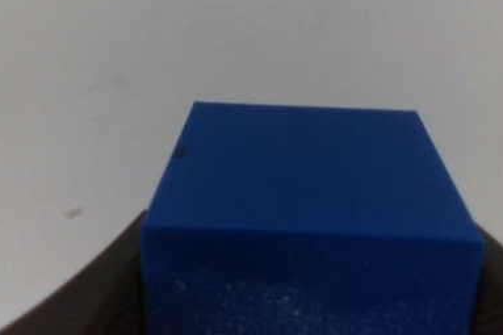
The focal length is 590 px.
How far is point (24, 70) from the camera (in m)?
0.23
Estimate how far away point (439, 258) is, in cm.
9.3
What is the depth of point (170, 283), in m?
0.09
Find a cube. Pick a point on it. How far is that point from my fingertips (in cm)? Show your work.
Where the fingertips would meet: at (294, 261), depth ≈ 11.9 cm
Cube: at (309, 216), depth ≈ 9.8 cm
Ahead = object depth − fingertip depth = 9.8 − 11.9 = -2.1 cm
Right of the fingertips ≈ 0.1 cm
Down from the fingertips ≈ -1.3 cm
Total distance = √(ahead² + right² + down²) = √((-2.1)² + 0.1² + (-1.3)²) = 2.5 cm
